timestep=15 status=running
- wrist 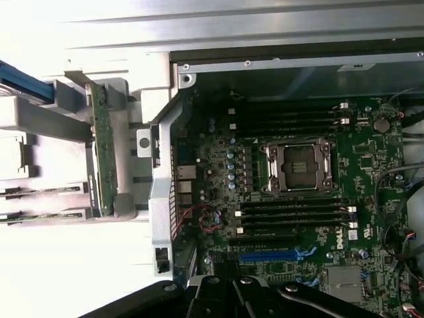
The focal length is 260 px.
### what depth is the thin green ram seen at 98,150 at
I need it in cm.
roughly 30.5 cm

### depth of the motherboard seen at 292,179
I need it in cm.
roughly 35.2 cm

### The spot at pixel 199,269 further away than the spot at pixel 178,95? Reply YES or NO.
YES

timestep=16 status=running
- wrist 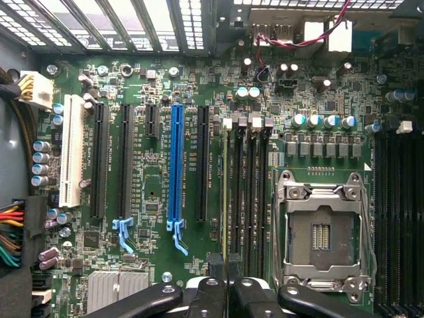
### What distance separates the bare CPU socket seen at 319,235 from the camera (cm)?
roughly 20.7 cm

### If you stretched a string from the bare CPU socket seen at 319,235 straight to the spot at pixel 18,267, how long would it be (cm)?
roughly 22.7 cm

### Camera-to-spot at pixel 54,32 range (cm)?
roughly 18.4 cm

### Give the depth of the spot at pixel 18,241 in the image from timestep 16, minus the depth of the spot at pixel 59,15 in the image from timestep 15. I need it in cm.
-21.1 cm

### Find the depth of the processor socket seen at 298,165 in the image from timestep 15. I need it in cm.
roughly 35.3 cm

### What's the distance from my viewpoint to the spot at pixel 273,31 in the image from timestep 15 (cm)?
roughly 38.0 cm

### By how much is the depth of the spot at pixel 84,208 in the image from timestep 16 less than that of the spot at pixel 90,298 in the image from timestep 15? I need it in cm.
16.7 cm

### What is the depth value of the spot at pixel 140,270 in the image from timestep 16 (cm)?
roughly 20.9 cm

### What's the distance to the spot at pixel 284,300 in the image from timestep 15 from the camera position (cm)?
roughly 9.6 cm

